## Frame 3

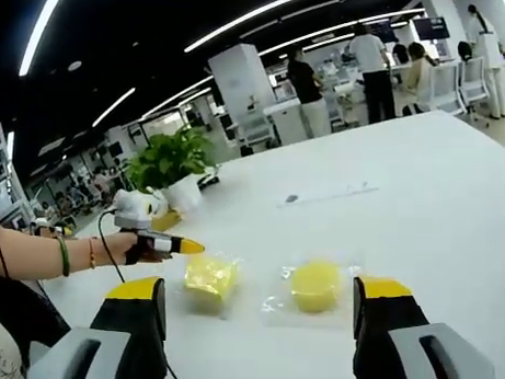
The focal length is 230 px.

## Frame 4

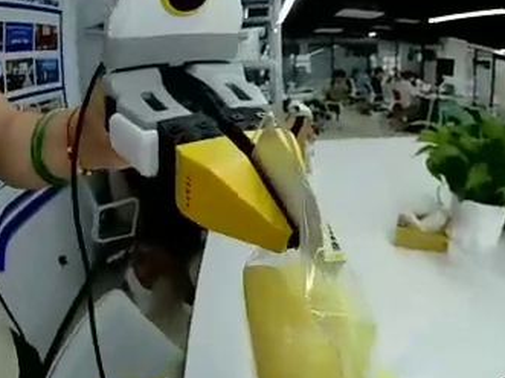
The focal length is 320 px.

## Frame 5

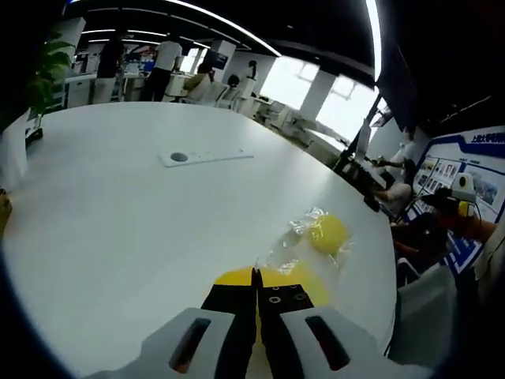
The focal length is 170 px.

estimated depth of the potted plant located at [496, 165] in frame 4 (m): 0.52
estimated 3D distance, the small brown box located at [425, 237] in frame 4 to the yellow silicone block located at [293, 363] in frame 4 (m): 0.67
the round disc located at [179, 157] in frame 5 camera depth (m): 0.35
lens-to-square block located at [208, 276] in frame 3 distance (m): 0.41
